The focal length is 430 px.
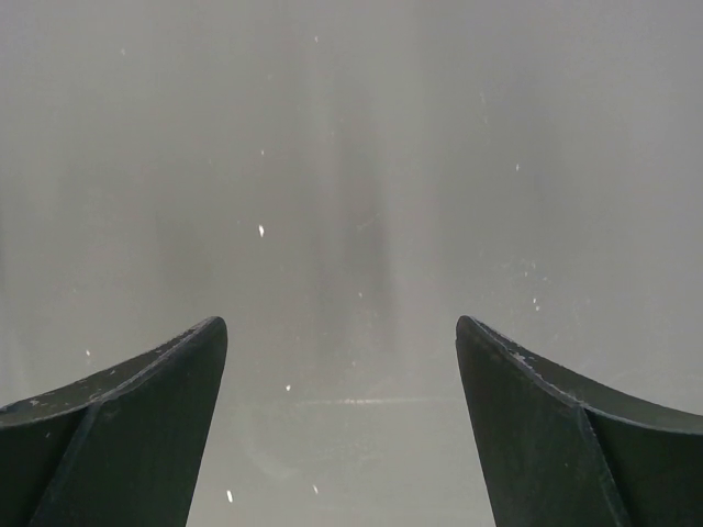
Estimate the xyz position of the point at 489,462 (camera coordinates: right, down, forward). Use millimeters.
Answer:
(37, 53, 115)

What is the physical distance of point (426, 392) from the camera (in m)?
0.278

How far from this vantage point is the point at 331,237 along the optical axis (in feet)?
0.922

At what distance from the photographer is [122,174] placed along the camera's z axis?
296 millimetres

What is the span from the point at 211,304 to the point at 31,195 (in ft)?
0.510

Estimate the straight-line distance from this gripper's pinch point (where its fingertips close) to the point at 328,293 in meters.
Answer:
0.134

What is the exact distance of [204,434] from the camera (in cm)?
12.6

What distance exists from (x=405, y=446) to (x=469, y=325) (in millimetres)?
177

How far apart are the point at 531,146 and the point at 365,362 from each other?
17.2cm

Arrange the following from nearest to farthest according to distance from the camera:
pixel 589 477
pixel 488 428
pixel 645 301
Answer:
pixel 589 477, pixel 488 428, pixel 645 301

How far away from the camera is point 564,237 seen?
0.865 ft

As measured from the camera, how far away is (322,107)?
27.8cm

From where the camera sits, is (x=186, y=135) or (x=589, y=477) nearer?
(x=589, y=477)

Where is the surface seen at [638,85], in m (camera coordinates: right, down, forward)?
(0.172, -0.109, 0.255)

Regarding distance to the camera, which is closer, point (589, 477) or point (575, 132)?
point (589, 477)

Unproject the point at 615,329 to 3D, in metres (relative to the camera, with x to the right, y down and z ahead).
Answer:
(0.163, 0.039, 0.262)

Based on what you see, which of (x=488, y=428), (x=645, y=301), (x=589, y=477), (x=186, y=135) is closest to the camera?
(x=589, y=477)

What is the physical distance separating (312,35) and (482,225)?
164 mm

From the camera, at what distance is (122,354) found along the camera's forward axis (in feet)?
0.993

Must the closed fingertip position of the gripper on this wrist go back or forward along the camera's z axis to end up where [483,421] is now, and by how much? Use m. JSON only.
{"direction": "back", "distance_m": 0.029}

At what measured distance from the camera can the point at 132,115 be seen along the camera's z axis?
0.964 feet

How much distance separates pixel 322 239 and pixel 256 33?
0.143 m

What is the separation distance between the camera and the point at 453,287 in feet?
0.896

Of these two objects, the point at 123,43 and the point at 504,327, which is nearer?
the point at 504,327

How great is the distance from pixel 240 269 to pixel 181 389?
0.616 ft

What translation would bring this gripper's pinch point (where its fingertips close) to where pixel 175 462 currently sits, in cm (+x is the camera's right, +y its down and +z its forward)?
(-3.9, 2.7, -4.6)

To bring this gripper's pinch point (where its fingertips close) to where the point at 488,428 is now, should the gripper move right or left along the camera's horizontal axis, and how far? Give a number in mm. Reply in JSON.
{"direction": "right", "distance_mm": 41}
